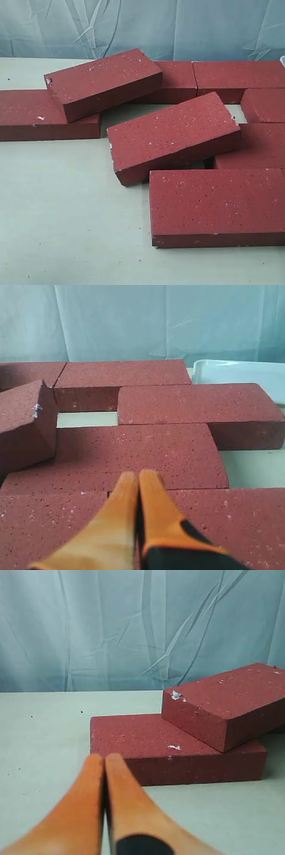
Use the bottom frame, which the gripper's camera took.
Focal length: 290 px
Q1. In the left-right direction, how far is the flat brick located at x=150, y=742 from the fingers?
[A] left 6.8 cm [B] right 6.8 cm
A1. B

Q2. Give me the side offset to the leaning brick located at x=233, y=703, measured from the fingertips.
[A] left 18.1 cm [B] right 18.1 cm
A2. B

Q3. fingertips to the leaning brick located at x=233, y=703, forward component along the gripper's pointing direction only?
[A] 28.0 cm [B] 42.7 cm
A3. A

